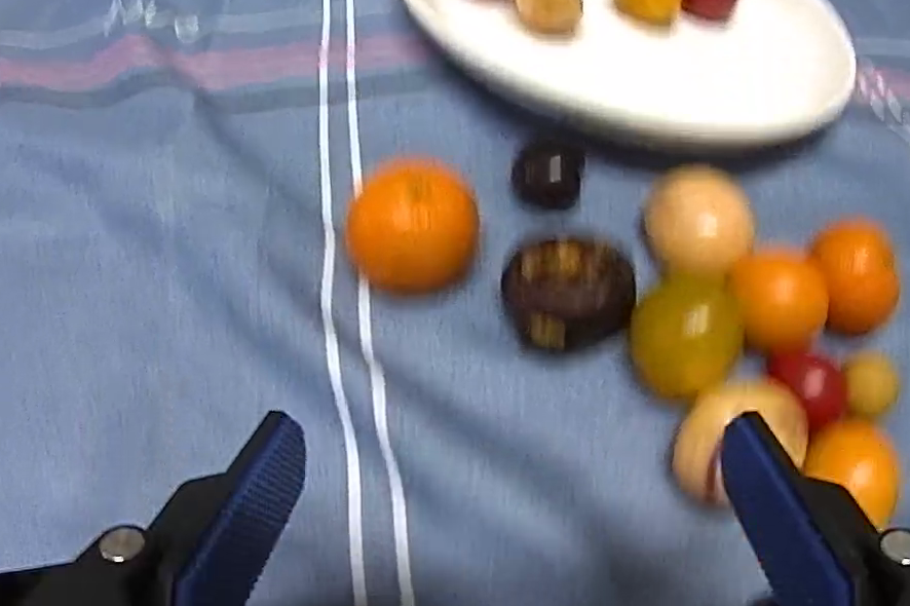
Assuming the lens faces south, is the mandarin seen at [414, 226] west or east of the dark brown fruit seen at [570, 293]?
East.
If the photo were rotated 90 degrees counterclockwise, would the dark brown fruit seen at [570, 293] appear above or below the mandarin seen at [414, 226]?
Above.
